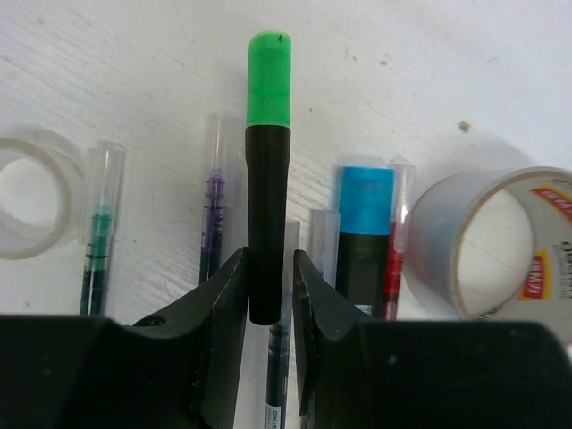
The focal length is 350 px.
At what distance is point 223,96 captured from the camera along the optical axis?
169mm

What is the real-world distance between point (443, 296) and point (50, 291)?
0.184m

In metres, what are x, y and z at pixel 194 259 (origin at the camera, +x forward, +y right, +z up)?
(0.174, -0.046, -0.020)

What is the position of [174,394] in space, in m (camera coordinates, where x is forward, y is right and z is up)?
(0.059, -0.019, -0.030)

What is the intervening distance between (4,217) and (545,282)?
0.272 meters

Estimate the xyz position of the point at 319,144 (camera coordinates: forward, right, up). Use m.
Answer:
(0.177, 0.017, 0.038)

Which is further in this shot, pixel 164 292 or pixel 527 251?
pixel 527 251

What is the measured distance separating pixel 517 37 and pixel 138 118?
0.202 meters

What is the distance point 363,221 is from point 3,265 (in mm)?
171

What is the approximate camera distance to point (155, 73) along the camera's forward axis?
0.164 m

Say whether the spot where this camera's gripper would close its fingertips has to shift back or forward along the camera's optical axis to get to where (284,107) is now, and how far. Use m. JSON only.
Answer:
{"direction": "back", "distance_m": 0.032}

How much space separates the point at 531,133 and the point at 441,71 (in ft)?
0.207

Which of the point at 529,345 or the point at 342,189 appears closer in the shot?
the point at 529,345

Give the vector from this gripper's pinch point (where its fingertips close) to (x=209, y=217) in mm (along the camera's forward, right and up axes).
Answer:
(20, -31, 18)

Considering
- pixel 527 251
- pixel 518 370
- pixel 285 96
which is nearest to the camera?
pixel 518 370

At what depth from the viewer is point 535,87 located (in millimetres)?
190

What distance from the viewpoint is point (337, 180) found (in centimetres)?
18.0

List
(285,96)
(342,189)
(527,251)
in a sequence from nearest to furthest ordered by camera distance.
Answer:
1. (285,96)
2. (342,189)
3. (527,251)

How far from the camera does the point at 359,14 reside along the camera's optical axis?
0.174 m

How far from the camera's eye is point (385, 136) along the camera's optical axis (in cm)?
18.1

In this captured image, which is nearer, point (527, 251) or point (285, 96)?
point (285, 96)

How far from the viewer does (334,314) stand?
8.1 centimetres

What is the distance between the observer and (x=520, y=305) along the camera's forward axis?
188 mm

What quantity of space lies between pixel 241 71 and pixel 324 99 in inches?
1.70

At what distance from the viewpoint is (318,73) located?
174mm

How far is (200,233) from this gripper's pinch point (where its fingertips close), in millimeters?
44

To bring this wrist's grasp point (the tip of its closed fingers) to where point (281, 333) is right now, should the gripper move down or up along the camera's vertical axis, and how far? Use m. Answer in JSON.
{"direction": "down", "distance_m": 0.031}
